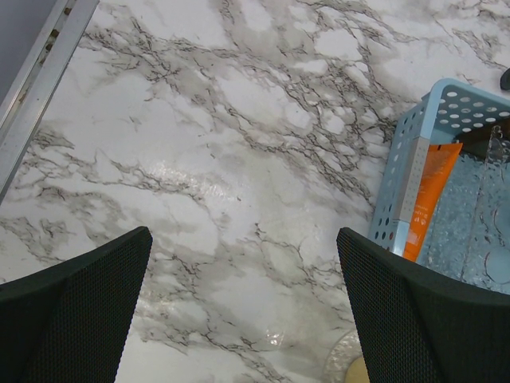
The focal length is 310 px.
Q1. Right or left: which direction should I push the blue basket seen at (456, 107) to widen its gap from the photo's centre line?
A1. right

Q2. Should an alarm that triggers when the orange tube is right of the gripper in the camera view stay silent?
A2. no

